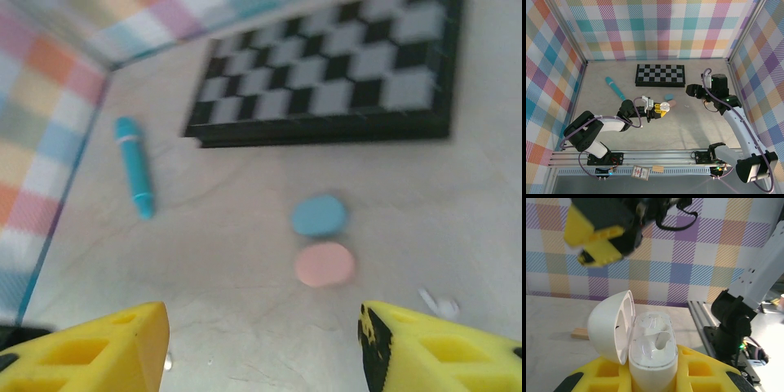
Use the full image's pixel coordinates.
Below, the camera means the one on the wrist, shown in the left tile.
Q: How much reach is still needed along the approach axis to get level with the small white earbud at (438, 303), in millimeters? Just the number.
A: 139
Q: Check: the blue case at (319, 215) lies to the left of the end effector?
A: no
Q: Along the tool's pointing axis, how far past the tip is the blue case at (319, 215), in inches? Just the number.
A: 8.9
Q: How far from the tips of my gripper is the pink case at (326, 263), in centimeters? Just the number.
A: 23.7
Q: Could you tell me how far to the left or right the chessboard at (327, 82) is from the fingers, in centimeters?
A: right by 7.7
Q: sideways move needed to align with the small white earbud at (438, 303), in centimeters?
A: right by 15.5
